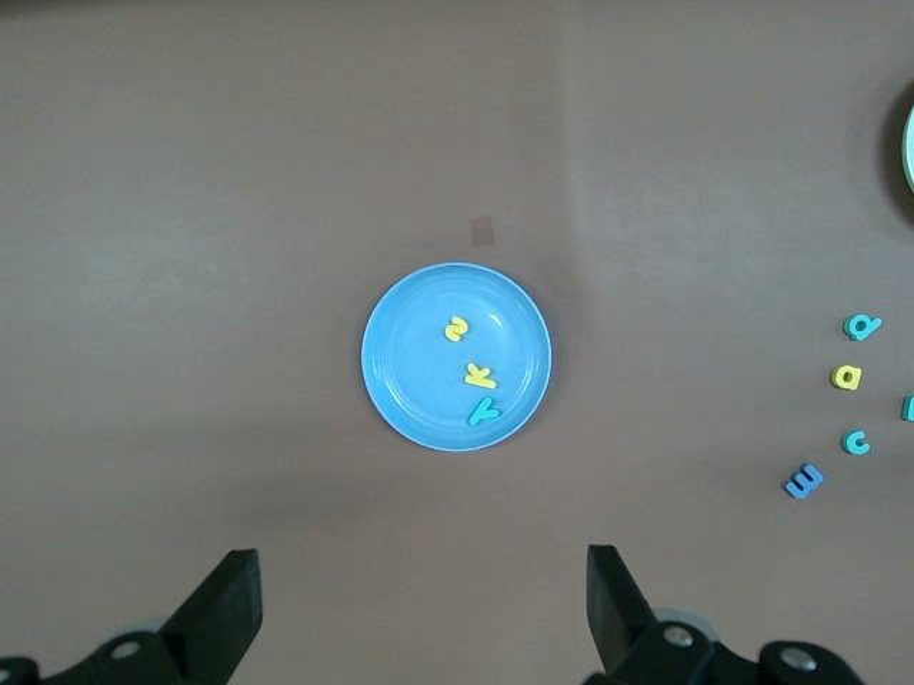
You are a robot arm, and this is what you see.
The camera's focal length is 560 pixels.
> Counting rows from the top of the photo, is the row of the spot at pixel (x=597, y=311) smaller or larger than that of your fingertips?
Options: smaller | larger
smaller
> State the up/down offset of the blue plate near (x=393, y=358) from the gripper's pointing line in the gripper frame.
0.014 m up
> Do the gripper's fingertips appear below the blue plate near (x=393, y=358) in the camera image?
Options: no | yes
yes
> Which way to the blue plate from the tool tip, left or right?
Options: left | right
left
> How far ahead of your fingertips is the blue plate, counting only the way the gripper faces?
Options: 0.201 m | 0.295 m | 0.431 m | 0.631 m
0.431 m
